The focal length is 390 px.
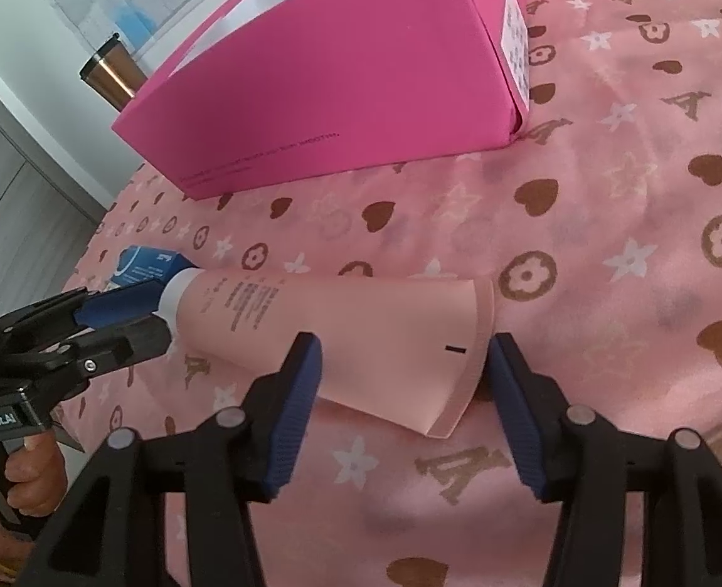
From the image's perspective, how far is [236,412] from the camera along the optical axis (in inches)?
3.26

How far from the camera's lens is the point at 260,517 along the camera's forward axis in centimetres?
13.3

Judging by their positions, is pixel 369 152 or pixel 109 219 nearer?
pixel 369 152

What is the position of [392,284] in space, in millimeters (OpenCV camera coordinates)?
(11, -3, 139)

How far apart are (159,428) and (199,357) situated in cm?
5.2

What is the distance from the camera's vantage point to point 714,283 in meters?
0.085

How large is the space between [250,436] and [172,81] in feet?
0.661

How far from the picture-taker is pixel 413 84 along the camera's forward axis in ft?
0.480

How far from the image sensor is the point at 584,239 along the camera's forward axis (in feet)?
0.396

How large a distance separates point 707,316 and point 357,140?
0.177 meters

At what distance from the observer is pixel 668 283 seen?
0.313 feet

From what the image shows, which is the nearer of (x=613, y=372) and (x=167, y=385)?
(x=613, y=372)

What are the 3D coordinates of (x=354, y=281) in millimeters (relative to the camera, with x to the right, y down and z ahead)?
(-3, -5, 147)

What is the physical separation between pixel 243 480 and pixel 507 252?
0.381 feet

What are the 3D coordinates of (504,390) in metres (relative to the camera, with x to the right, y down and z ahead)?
(0.037, 0.026, 0.095)

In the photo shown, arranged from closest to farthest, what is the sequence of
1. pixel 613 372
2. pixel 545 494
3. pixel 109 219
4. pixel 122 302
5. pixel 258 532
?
pixel 545 494, pixel 613 372, pixel 258 532, pixel 122 302, pixel 109 219

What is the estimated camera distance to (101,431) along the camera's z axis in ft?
0.752

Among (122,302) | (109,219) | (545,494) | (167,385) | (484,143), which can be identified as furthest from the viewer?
(109,219)

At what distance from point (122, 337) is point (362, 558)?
0.122m

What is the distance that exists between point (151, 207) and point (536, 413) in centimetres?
42.6

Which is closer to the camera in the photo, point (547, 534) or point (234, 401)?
point (547, 534)

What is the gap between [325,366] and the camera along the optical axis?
13.1 cm

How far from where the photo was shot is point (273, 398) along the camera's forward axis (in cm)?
8.9
